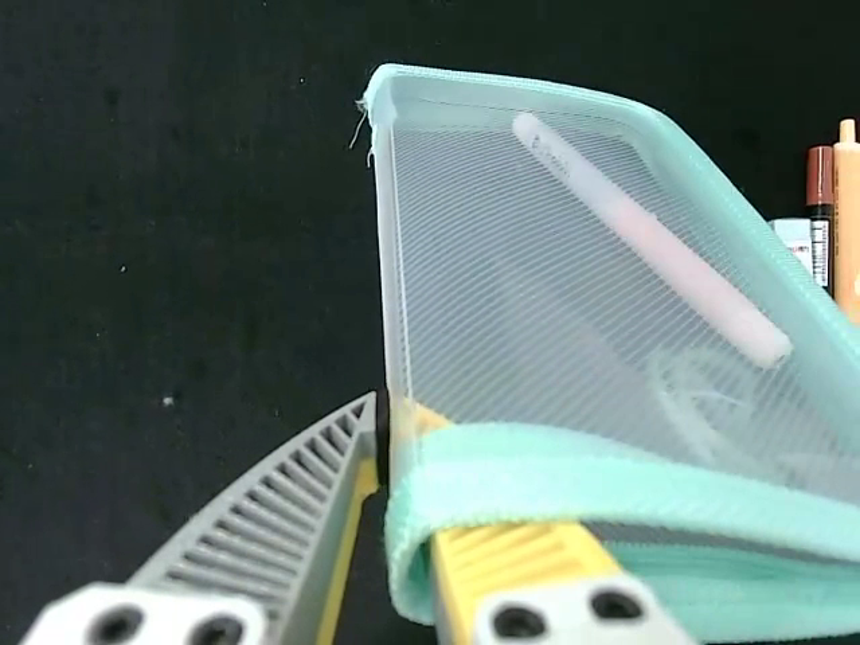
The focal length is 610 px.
How far does the pale pen extend at its longest (cm)?
Around 12.3 cm
How wide should I open the fingers to get around the pale pen (cm)?
Around 1.4 cm
How far from the camera would you say the pale pen is (cm)?
Around 20.4 cm
